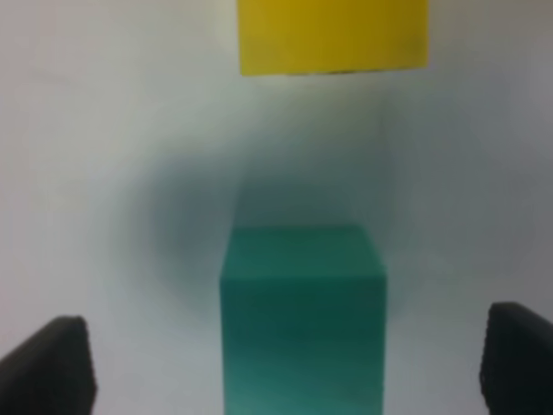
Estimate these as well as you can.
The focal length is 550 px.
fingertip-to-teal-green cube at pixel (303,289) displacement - Right by 7mm, up by 3mm and forward by 13mm
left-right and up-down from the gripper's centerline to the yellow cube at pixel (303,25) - Right by 6mm and up by 62mm
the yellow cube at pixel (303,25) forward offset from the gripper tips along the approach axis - 21mm
